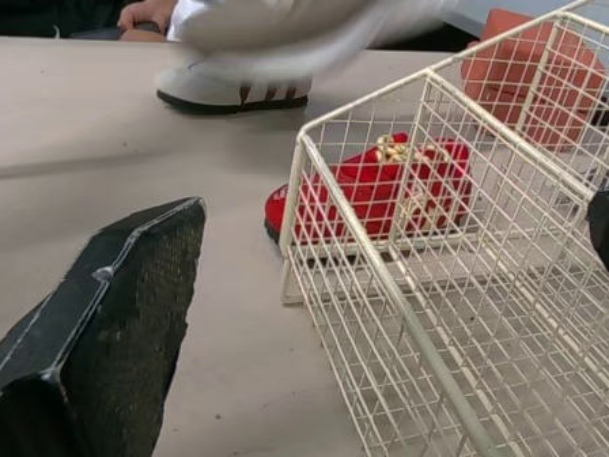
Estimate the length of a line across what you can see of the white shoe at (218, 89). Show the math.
Actual size ≈ 14.8 cm
Opposite edges: (157, 79), (305, 104)
Size in pixels = √((305 − 157)² + (104 − 79)²) = 150 px
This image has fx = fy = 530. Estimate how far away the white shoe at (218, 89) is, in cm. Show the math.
Depth = focal length × actual size / size in pixels = 530 × 14.8 / 150 = 52.3 cm
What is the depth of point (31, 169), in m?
0.38
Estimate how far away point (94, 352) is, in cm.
6.1
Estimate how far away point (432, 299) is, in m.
0.33
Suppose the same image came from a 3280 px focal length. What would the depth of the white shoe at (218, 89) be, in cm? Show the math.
Depth = focal length × actual size / size in pixels = 3280 × 14.8 / 150 = 323.6 cm
